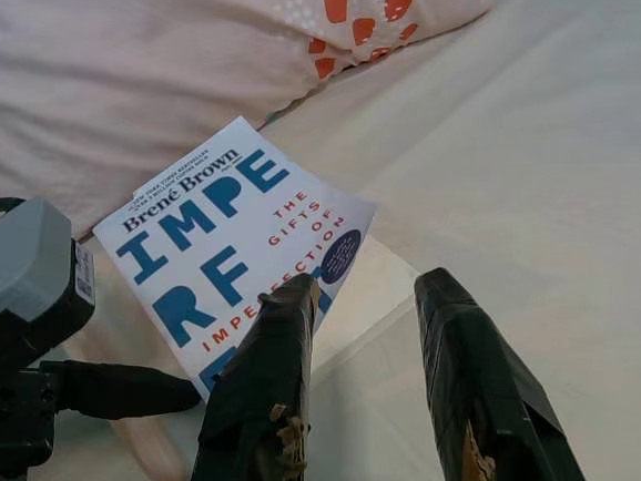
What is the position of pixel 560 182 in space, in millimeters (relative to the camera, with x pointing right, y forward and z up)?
(183, 343, 44)

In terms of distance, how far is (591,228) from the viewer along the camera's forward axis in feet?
1.016

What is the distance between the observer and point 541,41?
50.1 centimetres

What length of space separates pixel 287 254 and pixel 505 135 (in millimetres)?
233

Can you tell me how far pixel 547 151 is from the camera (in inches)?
14.56

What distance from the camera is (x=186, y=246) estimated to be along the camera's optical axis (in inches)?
11.47

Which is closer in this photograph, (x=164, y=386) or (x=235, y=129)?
(x=164, y=386)

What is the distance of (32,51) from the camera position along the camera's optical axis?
0.273m

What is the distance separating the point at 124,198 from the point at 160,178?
2.9cm

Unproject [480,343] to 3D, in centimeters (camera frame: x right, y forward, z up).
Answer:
(2.6, 7.5, -1.7)

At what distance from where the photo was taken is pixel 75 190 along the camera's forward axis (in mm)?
307

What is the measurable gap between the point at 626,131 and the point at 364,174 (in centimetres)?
23.3

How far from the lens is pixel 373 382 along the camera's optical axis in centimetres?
24.0

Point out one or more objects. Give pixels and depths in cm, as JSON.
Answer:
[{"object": "book", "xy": [230, 242], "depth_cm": 28.7}]

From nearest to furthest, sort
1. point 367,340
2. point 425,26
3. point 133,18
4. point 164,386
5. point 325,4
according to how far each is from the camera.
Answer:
point 164,386 < point 367,340 < point 133,18 < point 325,4 < point 425,26

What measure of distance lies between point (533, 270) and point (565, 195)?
8.3cm

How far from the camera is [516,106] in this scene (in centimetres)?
41.6

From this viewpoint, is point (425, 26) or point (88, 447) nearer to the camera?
point (88, 447)
